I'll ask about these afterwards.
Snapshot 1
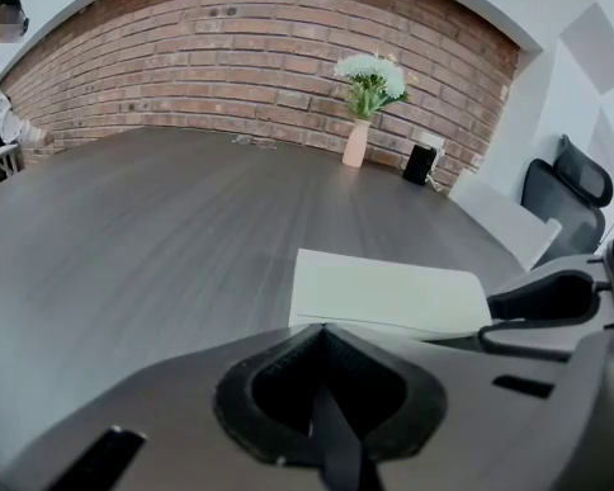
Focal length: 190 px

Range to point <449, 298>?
Approximately 12.5 cm
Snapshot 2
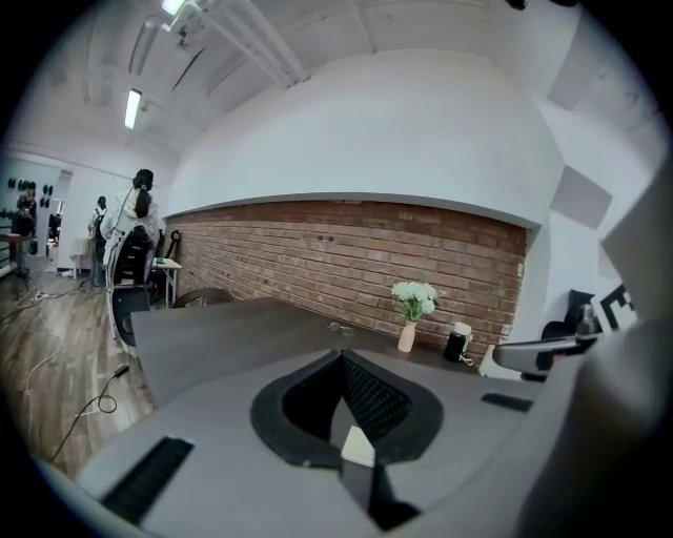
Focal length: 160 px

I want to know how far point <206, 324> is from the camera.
Approximately 48.0 cm
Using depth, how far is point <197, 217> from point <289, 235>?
Approximately 178.3 cm
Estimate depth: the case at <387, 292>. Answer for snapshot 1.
Approximately 12.4 cm
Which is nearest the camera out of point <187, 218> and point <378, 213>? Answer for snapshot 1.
Point <187, 218>
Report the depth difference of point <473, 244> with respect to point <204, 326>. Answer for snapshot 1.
Approximately 15.9 cm
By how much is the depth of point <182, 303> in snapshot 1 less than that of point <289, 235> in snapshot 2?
89.9 cm
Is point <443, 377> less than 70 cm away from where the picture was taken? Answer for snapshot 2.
Yes
